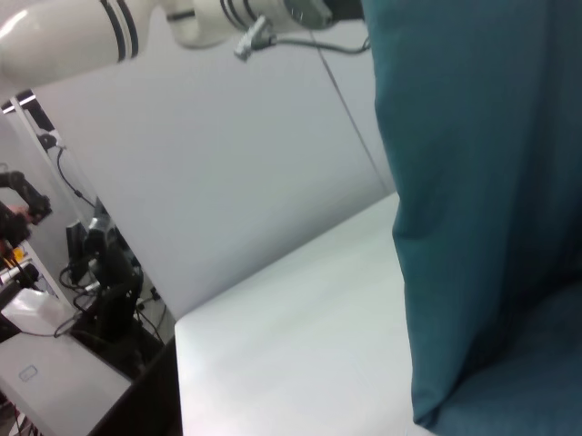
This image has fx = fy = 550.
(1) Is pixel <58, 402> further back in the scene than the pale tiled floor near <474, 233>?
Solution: I can't tell, because I don't see any pale tiled floor.
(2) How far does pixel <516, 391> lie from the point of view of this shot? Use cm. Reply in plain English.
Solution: Along the camera's viewing axis, pixel <516, 391> is 31.7 cm out.
